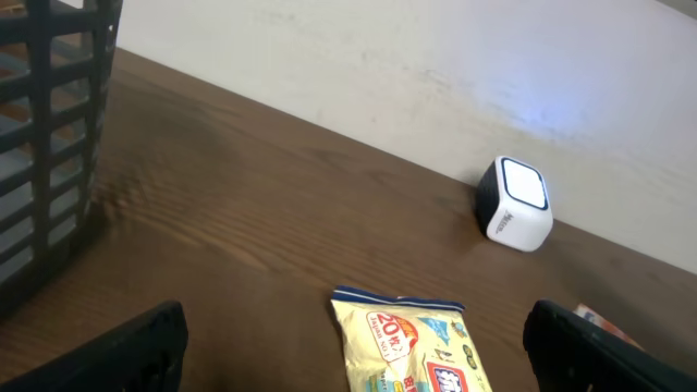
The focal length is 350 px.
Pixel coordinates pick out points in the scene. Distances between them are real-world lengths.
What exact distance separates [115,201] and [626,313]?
639 mm

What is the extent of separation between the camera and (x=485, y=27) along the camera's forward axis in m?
0.510

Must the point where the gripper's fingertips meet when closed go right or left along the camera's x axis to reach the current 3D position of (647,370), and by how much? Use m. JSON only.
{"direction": "right", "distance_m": 0.051}

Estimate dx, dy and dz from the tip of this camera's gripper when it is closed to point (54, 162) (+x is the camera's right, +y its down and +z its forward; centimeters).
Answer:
(-15.2, -5.1, 8.5)

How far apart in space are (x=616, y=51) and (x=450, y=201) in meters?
0.324

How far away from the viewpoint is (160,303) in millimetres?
253

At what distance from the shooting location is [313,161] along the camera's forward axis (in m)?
0.498

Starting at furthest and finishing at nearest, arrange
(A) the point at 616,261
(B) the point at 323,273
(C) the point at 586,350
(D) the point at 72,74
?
(A) the point at 616,261, (B) the point at 323,273, (D) the point at 72,74, (C) the point at 586,350

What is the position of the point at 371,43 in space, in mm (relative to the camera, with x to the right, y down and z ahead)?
(32, -233, 534)

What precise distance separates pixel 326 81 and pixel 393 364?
44.9cm

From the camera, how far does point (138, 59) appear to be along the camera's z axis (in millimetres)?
556

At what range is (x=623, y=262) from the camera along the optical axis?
62.7 centimetres

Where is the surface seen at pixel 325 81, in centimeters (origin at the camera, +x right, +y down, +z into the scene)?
(-4.2, -18.7, 57.0)

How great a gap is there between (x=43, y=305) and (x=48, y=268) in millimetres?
23

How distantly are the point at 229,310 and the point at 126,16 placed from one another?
524mm

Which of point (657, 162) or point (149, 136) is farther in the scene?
point (657, 162)

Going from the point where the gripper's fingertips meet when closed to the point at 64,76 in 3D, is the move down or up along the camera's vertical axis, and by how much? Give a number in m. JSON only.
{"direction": "up", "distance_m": 0.089}

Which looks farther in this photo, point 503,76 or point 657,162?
point 657,162

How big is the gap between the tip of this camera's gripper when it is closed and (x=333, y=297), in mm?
200

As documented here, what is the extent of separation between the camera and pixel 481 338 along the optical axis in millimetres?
346

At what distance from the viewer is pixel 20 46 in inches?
5.54

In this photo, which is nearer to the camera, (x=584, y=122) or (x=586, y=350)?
(x=586, y=350)

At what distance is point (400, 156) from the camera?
2.054 ft

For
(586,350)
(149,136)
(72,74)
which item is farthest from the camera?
(149,136)

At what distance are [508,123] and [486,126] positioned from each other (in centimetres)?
3.5

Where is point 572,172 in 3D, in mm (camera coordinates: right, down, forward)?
(388, -43, 616)

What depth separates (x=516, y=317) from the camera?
39.1cm
